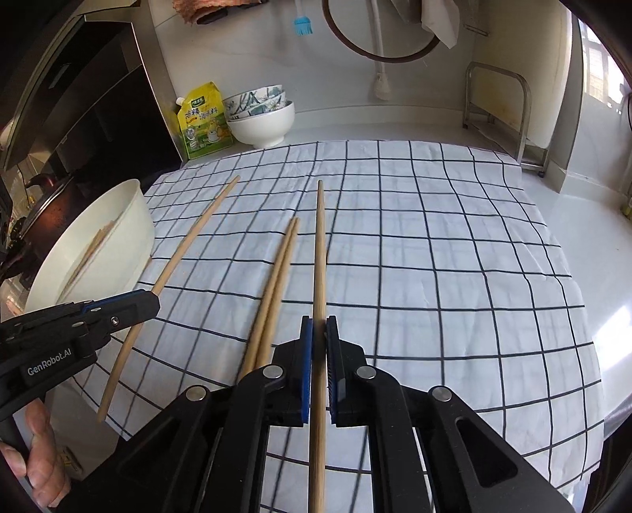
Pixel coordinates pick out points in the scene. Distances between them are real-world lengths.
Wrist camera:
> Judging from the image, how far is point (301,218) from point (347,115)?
roughly 347 millimetres
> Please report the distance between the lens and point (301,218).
roughly 260 millimetres
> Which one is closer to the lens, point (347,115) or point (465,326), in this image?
point (465,326)
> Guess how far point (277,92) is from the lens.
roughly 346 millimetres
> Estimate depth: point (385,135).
roughly 400 millimetres
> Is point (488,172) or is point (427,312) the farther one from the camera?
point (488,172)
